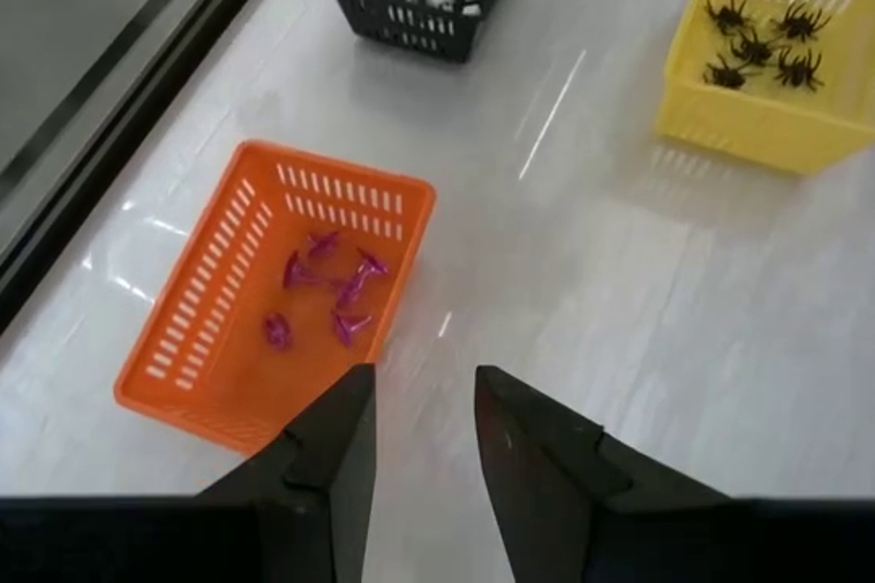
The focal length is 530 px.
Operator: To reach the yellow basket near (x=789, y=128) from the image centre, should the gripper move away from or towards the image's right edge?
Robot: Towards
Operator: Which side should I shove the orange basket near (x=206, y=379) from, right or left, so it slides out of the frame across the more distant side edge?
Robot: Left
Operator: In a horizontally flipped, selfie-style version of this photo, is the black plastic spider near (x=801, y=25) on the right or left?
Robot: Left
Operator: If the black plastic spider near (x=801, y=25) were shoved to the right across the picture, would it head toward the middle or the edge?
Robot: The edge
